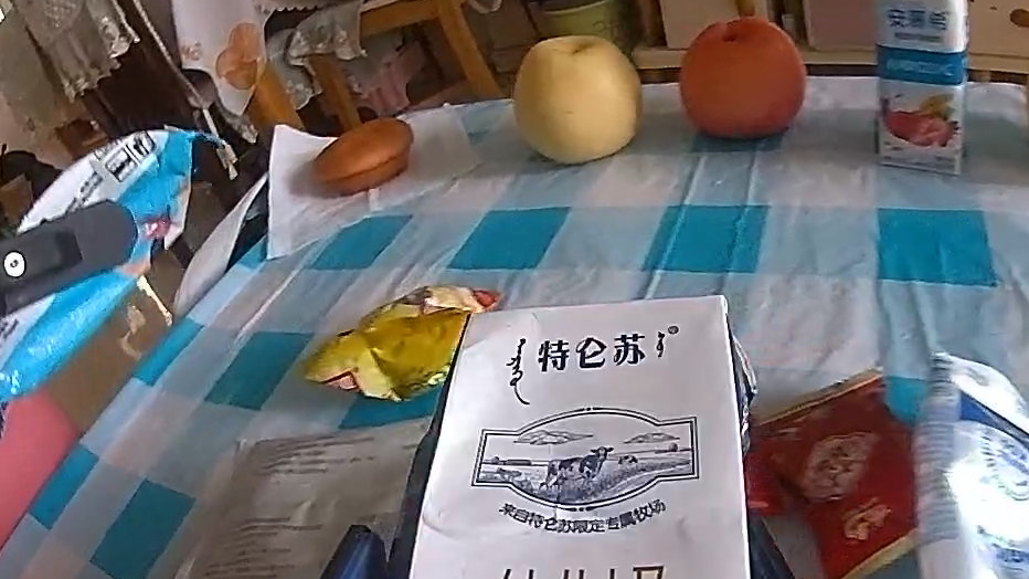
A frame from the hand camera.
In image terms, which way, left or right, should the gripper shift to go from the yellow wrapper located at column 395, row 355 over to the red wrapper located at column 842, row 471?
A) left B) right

B

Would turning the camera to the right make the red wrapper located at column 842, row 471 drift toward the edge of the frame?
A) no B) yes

A

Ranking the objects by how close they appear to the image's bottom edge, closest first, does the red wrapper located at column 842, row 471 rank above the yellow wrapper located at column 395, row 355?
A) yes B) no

A

